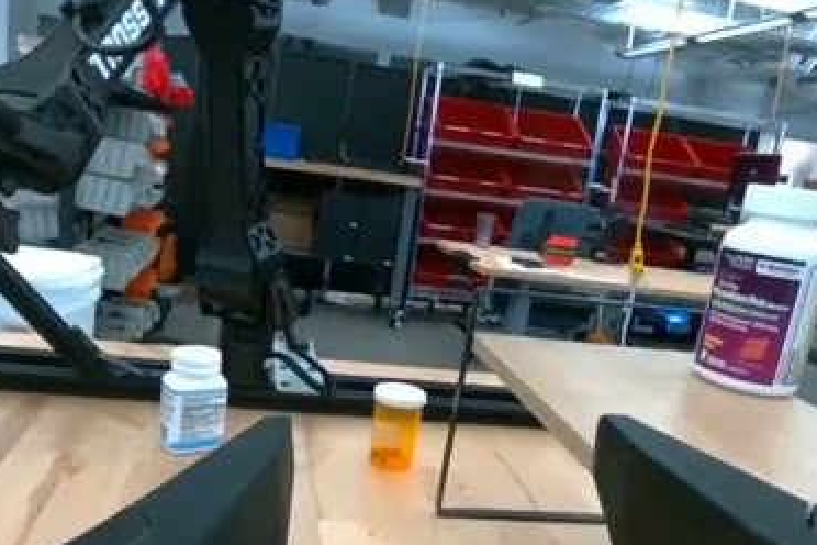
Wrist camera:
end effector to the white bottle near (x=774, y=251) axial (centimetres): 31.8
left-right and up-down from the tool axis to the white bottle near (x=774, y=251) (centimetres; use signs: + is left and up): [-22.9, -5.4]
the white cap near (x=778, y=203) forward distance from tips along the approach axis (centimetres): 33.2
